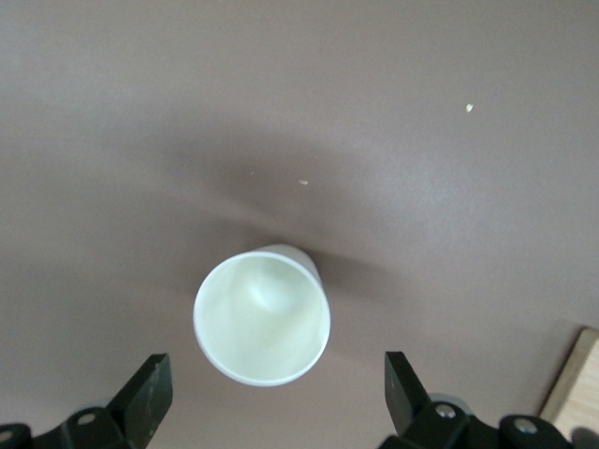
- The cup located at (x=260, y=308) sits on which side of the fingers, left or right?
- left
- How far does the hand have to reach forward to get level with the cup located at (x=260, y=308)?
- 0.109 m
